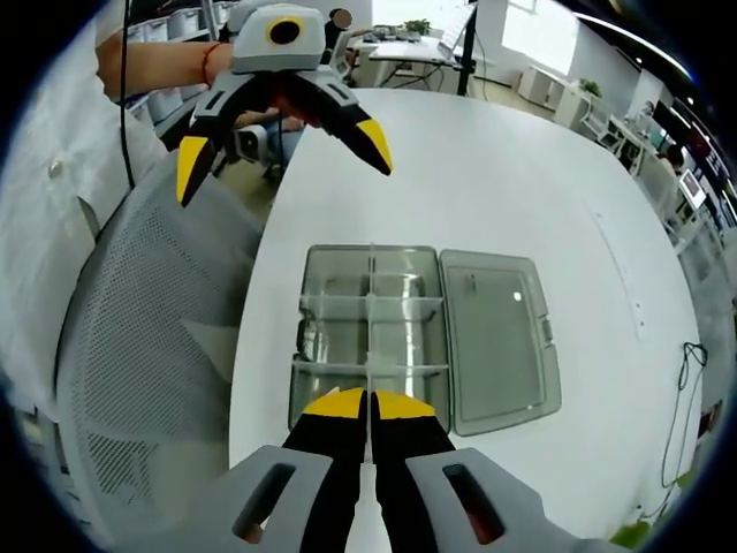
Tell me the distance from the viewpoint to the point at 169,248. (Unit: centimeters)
18 cm.

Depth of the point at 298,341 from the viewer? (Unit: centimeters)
18 cm.

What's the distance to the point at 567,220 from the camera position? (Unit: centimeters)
30 cm.

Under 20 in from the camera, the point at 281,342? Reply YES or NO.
YES.

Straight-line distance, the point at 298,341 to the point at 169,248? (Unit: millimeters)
166 mm.

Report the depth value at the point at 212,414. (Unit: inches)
7 in.

